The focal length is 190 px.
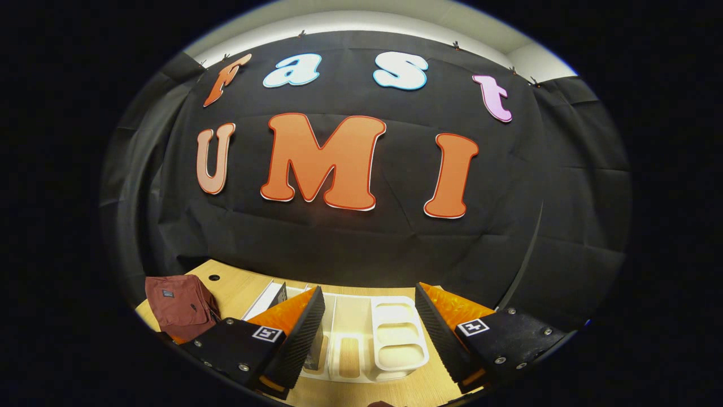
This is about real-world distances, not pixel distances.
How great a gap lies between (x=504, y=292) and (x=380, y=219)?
0.89 meters

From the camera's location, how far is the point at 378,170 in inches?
19.12

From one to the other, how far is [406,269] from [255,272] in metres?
0.62

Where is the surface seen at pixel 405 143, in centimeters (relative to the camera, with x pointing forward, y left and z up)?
(46.9, -11.7, 20.4)

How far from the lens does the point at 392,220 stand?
1.745 ft

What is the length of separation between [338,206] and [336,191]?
0.05 metres

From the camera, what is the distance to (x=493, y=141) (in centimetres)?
47.7

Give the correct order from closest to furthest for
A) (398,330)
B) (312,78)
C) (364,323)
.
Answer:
(398,330)
(364,323)
(312,78)

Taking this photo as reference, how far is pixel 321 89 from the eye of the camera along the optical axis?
450mm

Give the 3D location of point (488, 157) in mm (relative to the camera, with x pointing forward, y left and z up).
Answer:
(489, -425, 197)

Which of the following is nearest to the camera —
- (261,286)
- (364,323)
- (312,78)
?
(364,323)

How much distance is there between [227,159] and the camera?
1.559 ft

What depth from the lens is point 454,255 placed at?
58.9cm

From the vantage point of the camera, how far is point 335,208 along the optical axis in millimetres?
518

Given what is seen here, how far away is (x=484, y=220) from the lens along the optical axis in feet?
1.80

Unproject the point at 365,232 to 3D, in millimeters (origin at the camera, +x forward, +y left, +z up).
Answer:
(546, -6, -80)

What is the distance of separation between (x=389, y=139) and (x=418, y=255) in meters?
0.43

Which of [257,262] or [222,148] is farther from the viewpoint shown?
[257,262]

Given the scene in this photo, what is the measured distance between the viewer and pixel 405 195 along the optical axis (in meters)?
0.51

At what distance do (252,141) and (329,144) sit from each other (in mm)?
261

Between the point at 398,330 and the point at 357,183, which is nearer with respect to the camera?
the point at 398,330

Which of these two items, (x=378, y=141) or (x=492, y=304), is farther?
(x=492, y=304)

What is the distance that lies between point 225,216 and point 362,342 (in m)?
0.65
